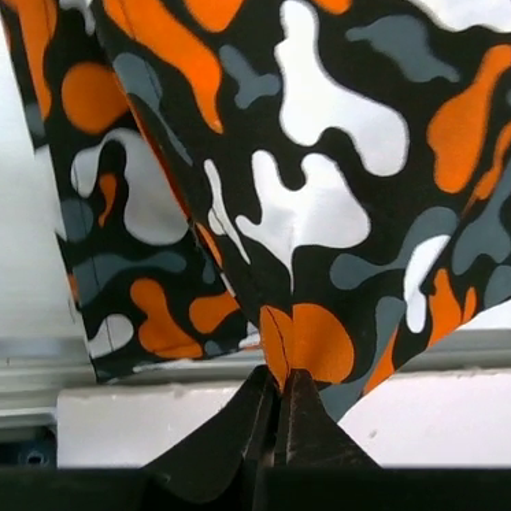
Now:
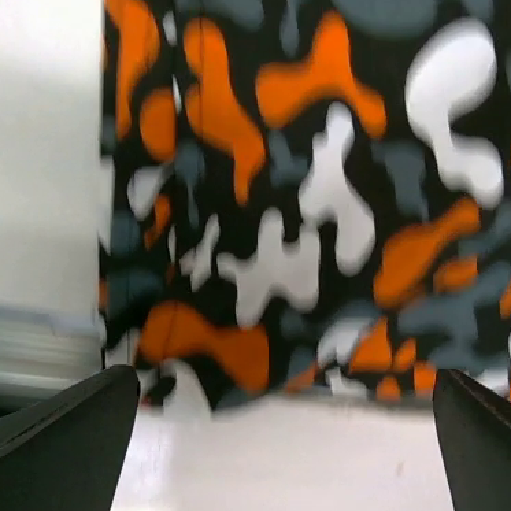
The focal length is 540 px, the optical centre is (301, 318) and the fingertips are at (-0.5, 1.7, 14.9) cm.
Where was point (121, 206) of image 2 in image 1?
[67, 193]
